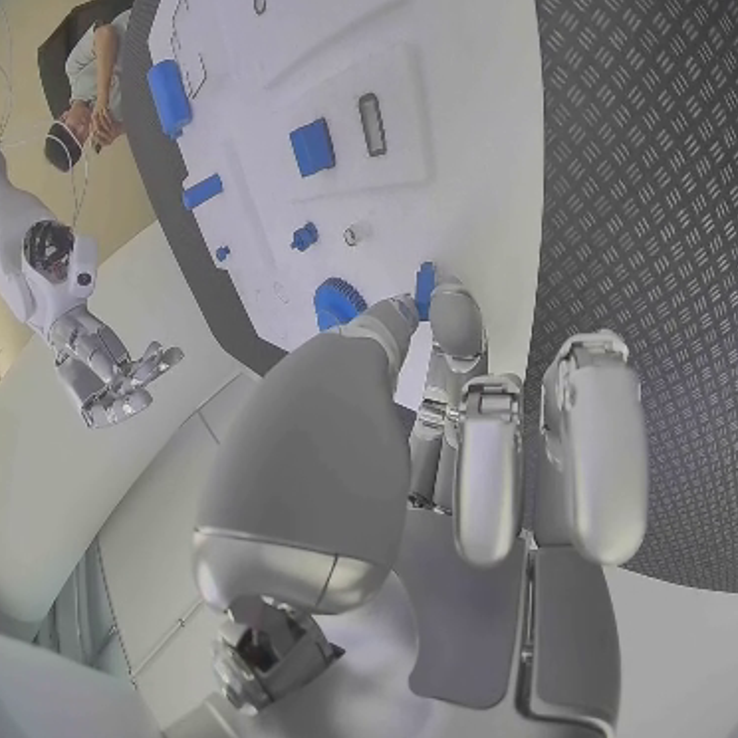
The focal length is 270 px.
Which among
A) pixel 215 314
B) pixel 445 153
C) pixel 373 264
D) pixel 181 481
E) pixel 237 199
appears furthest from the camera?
pixel 181 481

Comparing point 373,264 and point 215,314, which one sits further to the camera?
point 215,314

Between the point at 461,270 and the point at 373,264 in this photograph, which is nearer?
the point at 461,270

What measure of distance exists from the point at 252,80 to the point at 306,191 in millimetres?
80

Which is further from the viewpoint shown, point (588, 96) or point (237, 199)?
point (237, 199)

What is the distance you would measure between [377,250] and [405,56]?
0.303 ft

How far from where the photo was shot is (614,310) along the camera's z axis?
0.310ft

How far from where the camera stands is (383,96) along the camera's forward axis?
0.097m

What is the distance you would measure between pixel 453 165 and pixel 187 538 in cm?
151.6

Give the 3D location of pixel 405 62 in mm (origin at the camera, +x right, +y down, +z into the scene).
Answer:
(14, -104, 84)

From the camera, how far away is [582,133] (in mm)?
68

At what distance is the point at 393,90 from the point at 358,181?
4.6 centimetres

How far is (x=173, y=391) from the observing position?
4.534 ft

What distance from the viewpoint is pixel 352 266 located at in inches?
7.35

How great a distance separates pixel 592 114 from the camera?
0.061m

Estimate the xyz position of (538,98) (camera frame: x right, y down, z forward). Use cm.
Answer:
(6.3, -8.2, 6.8)

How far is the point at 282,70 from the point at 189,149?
0.217 metres

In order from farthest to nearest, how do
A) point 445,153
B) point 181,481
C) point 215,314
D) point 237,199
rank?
1. point 181,481
2. point 215,314
3. point 237,199
4. point 445,153

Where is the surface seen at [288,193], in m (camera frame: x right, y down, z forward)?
(-0.061, -0.104, 0.178)

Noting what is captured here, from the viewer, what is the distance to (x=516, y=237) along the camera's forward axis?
105 mm

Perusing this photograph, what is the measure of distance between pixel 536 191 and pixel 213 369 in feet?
5.933

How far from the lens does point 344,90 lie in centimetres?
10.5

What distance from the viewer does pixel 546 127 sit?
0.076 metres
